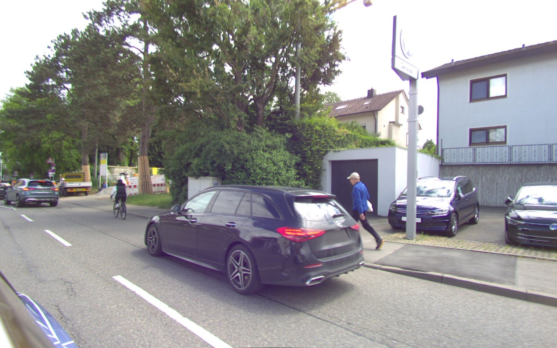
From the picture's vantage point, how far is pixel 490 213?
1154cm

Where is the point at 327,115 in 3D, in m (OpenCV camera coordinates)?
(2.58, -2.73, 14.05)

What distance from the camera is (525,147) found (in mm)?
15507

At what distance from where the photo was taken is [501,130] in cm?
1647

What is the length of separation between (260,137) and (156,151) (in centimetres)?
4578

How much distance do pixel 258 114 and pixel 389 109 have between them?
17856 mm

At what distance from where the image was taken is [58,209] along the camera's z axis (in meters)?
15.3

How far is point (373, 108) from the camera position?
2558 centimetres

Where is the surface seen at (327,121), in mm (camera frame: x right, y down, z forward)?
(2671, -2494, 14374)

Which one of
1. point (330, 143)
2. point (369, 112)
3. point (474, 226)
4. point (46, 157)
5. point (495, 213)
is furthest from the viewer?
point (46, 157)

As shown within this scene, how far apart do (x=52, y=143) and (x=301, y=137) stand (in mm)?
37264

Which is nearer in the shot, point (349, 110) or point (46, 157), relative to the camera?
point (349, 110)

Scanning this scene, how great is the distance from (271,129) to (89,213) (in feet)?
30.7

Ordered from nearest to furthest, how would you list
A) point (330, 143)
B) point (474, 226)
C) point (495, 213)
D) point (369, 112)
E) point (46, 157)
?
point (474, 226)
point (495, 213)
point (330, 143)
point (369, 112)
point (46, 157)

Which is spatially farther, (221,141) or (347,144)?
(347,144)

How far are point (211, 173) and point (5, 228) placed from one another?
21.9 ft

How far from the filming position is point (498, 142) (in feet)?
53.5

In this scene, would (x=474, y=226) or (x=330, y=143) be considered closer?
(x=474, y=226)

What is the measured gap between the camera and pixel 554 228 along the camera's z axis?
19.5ft

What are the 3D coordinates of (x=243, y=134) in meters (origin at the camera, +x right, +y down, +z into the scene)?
(-1.28, -1.54, 12.05)

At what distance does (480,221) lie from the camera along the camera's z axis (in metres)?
9.89

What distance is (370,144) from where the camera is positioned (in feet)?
46.9

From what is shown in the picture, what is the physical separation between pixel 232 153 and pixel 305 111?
4.47 m
